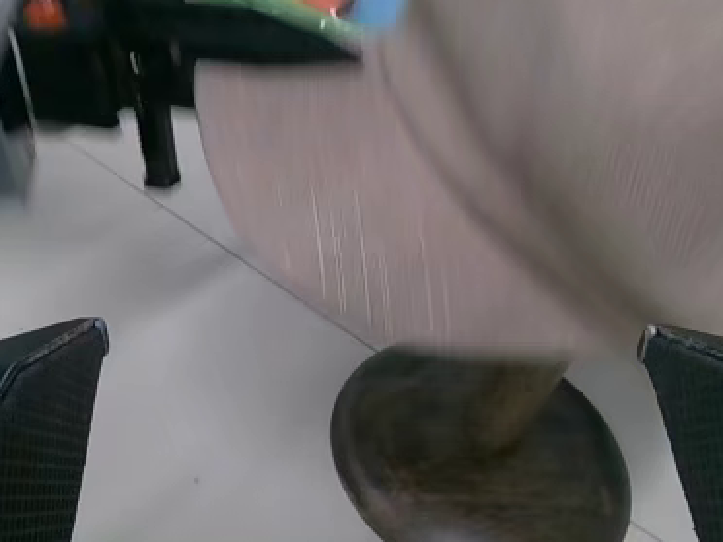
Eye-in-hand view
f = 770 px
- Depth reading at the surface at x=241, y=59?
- 0.240 metres
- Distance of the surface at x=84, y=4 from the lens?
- 0.227 metres
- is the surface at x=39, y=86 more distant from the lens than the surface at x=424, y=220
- yes
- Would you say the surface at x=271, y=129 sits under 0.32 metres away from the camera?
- yes
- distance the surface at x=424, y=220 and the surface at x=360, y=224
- 0.018 metres
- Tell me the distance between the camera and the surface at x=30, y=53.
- 0.232 metres
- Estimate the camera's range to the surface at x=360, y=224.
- 0.214 metres
